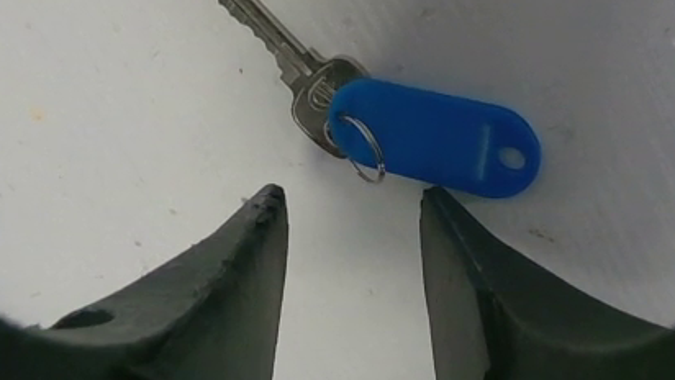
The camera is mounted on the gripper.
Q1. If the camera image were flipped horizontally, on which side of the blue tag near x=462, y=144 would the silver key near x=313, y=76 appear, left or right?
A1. Right.

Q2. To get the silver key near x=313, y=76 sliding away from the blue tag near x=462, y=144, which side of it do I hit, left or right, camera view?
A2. Right.

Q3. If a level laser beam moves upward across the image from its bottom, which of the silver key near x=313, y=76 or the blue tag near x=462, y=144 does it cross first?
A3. The blue tag.

